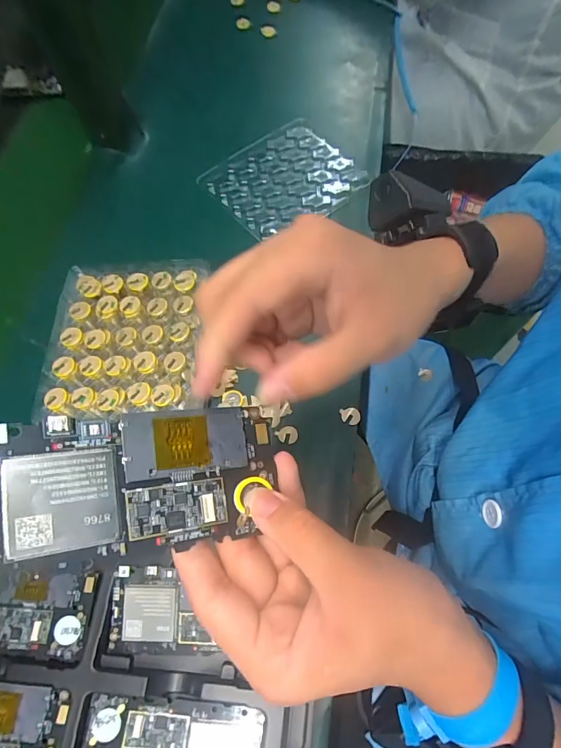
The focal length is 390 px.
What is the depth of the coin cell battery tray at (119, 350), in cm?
36.9
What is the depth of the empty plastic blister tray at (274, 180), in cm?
47.5
